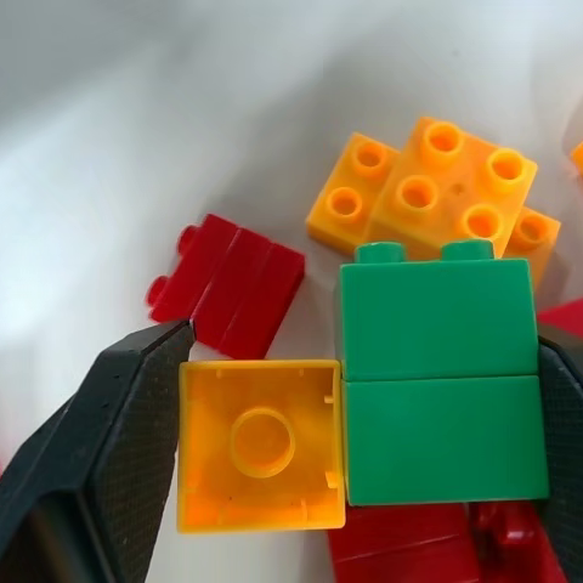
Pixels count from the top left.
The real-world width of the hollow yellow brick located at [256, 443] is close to 0.029 m.
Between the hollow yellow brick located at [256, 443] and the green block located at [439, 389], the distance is 0.034 m.
